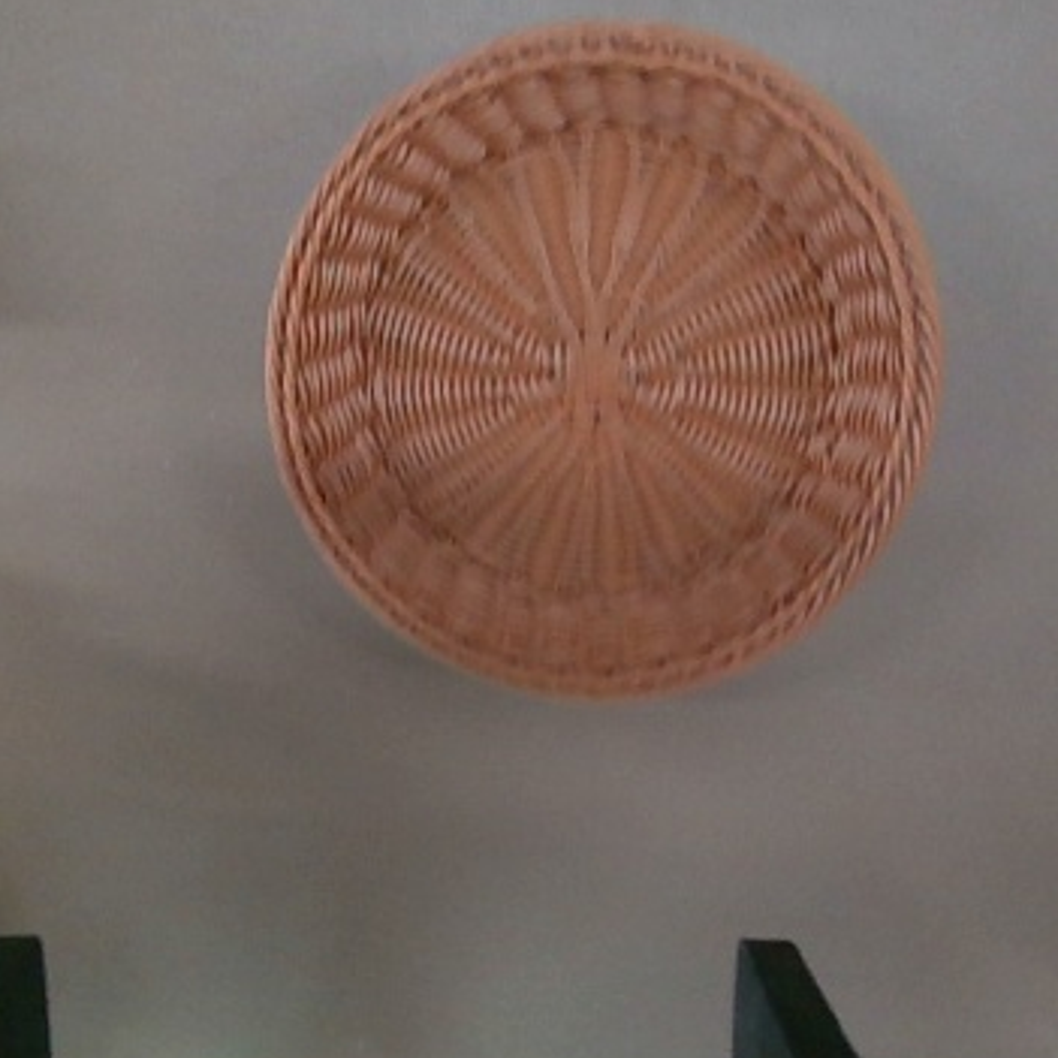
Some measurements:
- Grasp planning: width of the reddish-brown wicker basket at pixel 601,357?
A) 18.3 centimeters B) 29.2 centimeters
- B
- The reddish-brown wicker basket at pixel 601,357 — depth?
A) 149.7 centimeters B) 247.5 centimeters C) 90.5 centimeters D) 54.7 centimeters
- D
